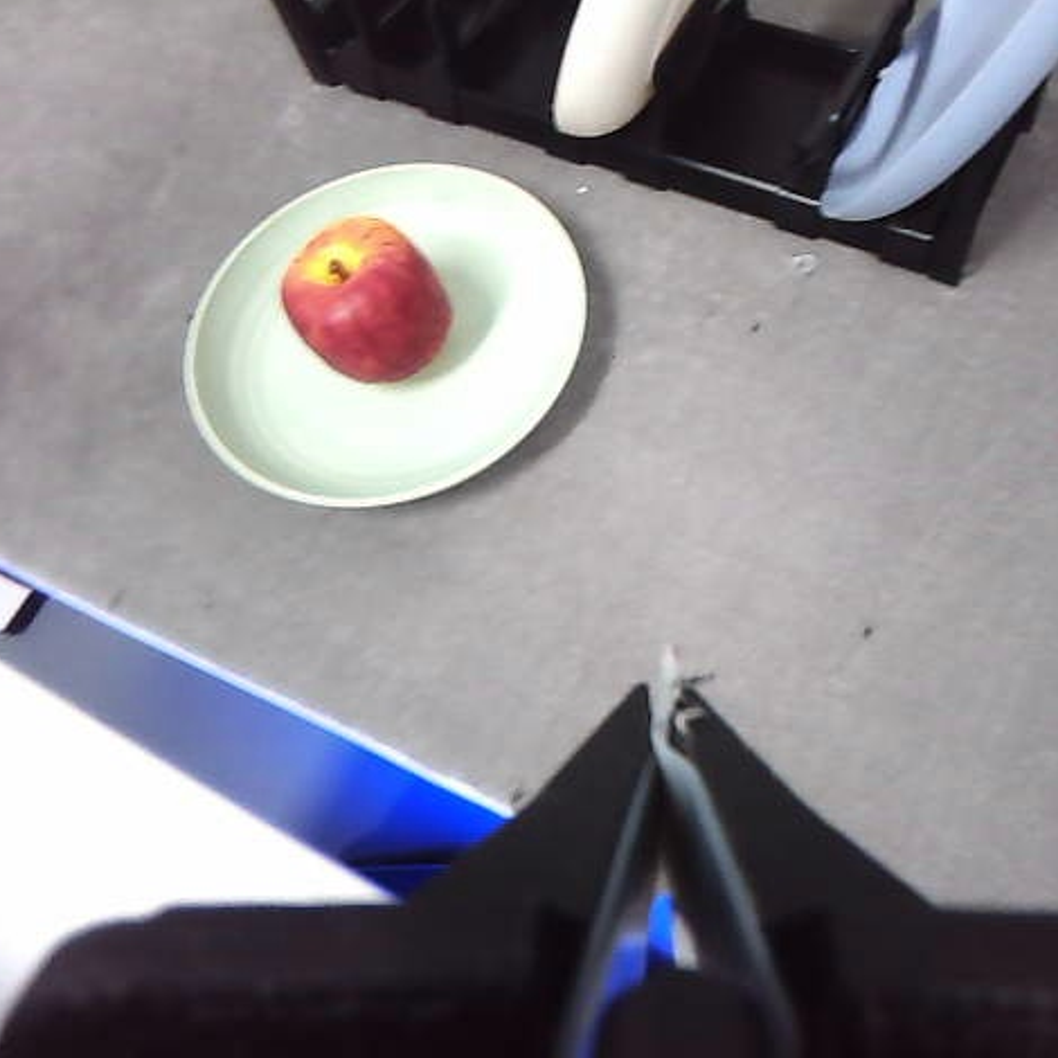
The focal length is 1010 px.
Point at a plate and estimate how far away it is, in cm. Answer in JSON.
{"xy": [305, 433], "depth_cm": 49.6}
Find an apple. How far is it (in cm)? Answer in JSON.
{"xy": [365, 298], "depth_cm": 45.1}
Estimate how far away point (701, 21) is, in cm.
51.0
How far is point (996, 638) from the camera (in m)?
0.43
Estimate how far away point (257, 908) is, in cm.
5.7
